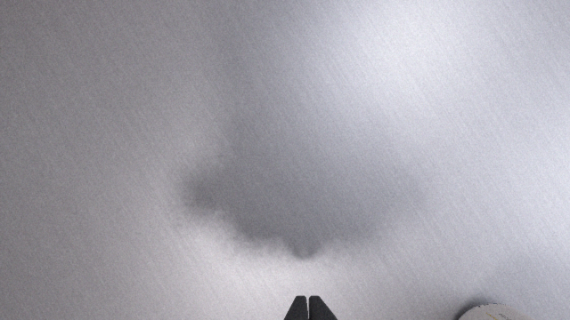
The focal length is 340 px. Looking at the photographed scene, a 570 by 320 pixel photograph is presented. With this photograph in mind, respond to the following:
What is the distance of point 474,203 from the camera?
19.6cm

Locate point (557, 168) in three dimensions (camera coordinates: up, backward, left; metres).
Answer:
(-0.005, -0.199, -0.160)

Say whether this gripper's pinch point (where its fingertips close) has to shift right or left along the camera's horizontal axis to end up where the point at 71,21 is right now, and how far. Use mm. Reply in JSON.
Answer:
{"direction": "left", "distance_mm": 131}

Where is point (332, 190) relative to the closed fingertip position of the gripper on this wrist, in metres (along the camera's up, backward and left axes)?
(0.043, -0.060, -0.018)

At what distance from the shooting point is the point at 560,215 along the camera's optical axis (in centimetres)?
19.7

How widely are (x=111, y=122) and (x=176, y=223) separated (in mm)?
68

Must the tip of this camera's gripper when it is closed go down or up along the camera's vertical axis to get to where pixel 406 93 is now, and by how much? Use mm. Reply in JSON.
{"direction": "up", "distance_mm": 99}

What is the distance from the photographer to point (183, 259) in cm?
18.9

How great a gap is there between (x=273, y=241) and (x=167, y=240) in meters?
0.059

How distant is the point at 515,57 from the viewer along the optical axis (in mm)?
201

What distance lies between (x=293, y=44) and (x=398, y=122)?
3.00 inches

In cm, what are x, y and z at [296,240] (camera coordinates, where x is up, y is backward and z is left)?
(-4.6, -19.2, -0.6)

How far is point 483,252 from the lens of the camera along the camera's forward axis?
19.5 centimetres

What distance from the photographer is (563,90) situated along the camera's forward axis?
0.660ft

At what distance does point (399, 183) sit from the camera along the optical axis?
0.195 metres

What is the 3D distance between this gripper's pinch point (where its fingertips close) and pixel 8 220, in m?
0.172

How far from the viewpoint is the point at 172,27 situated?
0.195 m

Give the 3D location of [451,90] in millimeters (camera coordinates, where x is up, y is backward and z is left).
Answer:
(41, -199, -98)

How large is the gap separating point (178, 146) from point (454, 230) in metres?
0.166

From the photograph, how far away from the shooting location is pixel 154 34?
0.195 m

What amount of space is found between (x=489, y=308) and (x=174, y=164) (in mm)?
190

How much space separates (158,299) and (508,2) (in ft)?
0.878
